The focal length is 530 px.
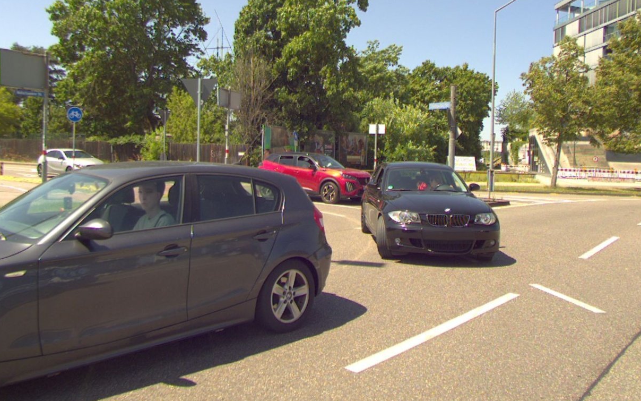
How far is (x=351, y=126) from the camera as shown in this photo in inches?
1719

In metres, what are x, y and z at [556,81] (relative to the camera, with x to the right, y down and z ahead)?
(13.90, -6.77, 31.39)

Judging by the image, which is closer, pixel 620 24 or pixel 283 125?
pixel 620 24

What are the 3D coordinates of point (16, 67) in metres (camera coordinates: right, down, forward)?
(-9.29, -3.88, 15.32)

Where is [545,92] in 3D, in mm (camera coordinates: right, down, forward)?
(12466, -5802, 29611)

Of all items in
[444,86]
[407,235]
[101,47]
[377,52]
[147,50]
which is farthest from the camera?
[444,86]

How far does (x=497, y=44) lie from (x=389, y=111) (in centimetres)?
1735

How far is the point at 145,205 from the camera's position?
4.04m

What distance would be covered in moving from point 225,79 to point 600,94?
2530cm

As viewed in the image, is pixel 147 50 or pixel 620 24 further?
pixel 147 50

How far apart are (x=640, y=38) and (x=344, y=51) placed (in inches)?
765

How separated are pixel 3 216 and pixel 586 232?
1081 centimetres

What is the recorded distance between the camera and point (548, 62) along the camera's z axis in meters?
32.6

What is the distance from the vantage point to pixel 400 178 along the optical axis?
1017cm

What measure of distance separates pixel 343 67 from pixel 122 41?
25.0 metres

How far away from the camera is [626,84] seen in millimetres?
33026

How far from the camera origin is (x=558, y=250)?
879 cm

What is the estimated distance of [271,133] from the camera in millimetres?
36336

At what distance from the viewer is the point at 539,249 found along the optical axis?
8894mm

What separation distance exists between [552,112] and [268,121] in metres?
18.4

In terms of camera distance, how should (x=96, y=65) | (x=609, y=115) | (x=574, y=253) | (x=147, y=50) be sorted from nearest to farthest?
(x=574, y=253), (x=609, y=115), (x=147, y=50), (x=96, y=65)

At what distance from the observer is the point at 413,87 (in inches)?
2879
